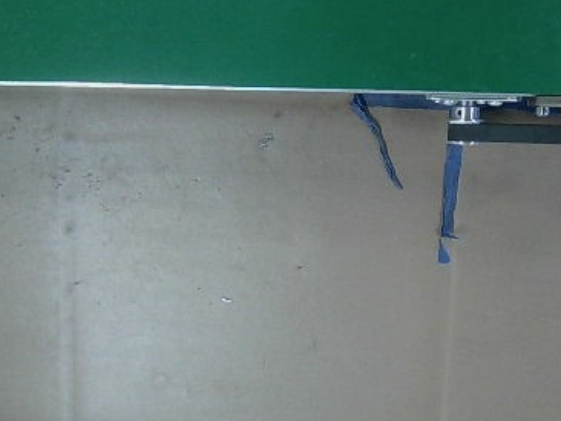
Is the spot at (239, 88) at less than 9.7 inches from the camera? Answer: No
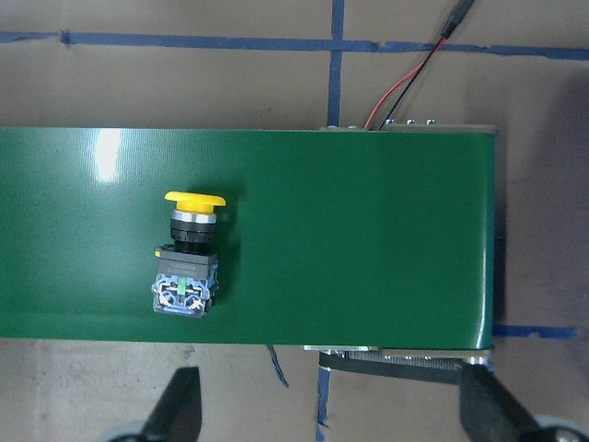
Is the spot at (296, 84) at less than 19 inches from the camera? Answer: Yes
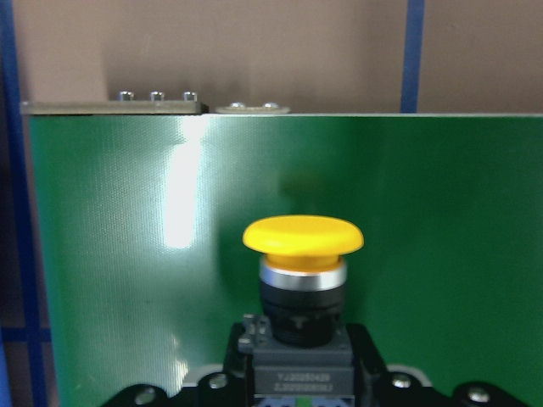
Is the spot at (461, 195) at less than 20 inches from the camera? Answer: Yes
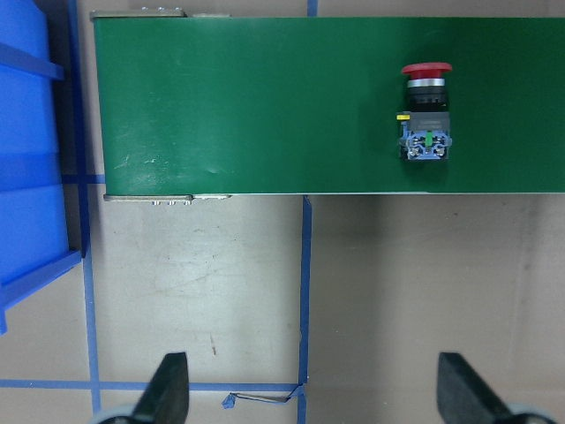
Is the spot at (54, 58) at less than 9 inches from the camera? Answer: No
